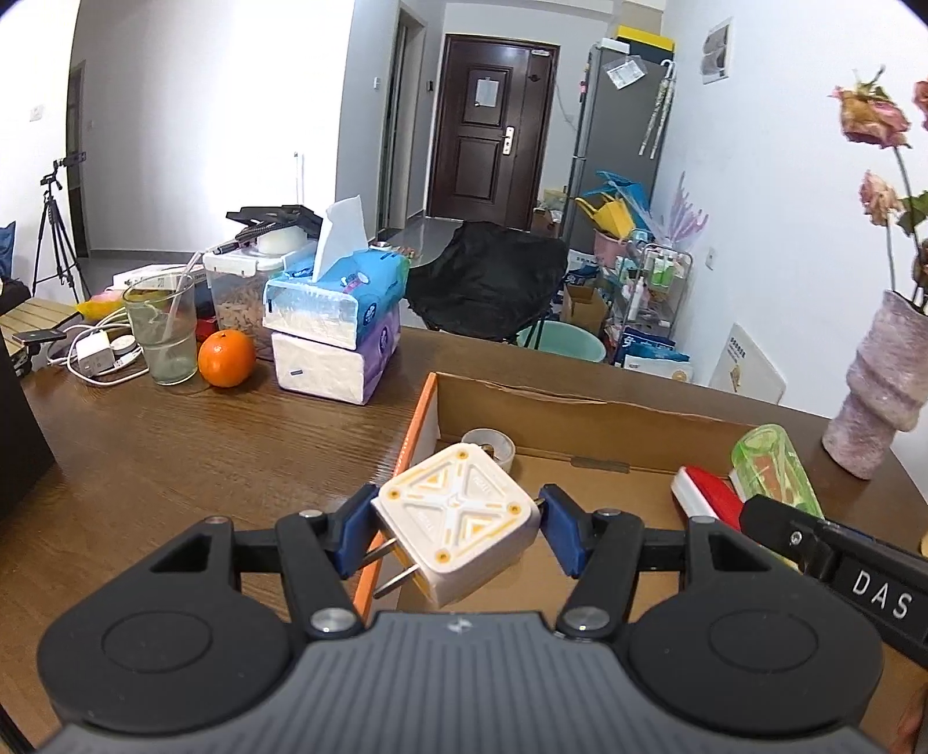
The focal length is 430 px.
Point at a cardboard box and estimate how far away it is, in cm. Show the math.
Location: (584, 310)
Endpoints: (564, 299), (605, 315)
Span in pixels = sqrt((605 - 564)**2 + (315 - 299)**2) = 44 px
True span ~ 22.9 cm
Depth = focal length * true span / span in pixels = 430 * 22.9 / 44 = 223.8 cm
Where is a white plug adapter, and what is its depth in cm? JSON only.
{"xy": [459, 519], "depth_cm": 12.2}
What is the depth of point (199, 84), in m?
2.04
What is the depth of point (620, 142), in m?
2.39
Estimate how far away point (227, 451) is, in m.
0.34
